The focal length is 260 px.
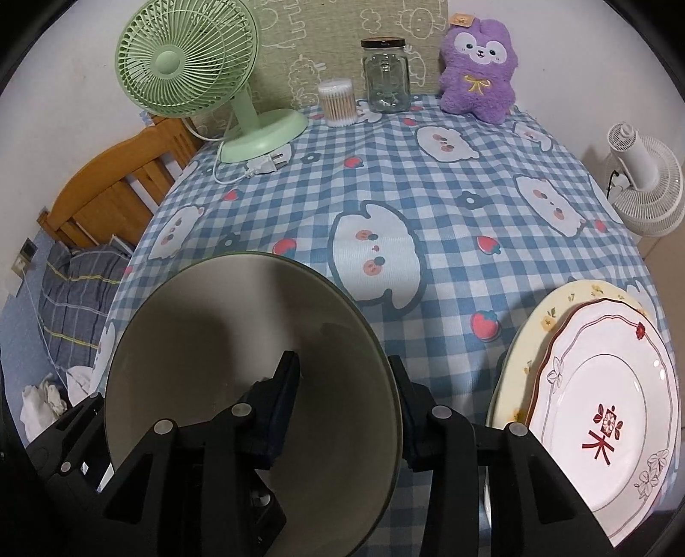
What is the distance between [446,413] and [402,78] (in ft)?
1.503

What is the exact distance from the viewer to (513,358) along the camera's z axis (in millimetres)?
121

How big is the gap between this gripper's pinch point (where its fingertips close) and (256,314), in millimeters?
52

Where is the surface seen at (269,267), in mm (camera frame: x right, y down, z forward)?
(-32, -12, 116)

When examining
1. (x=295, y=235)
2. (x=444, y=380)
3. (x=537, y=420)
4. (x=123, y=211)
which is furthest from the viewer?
(x=123, y=211)

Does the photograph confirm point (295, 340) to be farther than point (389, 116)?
No

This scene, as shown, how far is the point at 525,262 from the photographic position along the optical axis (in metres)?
0.193

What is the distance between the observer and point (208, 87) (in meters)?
0.227

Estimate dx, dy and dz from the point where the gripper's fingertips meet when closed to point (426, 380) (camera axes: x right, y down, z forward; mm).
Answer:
(57, 21, 36)

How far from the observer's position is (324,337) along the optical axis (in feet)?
0.367

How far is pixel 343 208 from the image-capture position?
0.258m

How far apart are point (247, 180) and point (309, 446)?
33.5cm

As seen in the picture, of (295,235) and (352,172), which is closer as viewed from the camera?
(295,235)

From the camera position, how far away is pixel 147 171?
19.74 inches

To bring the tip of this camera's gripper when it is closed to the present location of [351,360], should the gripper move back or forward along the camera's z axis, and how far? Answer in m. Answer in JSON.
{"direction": "back", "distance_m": 0.030}

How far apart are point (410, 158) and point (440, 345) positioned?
23.7 centimetres

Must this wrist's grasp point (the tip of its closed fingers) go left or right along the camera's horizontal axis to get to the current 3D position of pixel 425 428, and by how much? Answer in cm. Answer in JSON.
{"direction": "right", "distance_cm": 2.6}

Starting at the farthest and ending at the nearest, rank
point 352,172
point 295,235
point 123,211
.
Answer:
point 123,211, point 352,172, point 295,235

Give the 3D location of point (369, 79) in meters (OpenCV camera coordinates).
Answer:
(0.047, -0.353, 0.325)

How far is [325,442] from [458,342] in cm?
11.6

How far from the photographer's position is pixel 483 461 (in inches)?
2.55

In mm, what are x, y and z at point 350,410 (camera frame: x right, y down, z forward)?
(4, 48, 101)

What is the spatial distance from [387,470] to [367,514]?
0.017 meters

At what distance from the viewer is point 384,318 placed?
0.633 ft

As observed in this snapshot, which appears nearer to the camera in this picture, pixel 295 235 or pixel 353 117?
pixel 295 235

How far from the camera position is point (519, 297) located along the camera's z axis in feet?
0.589
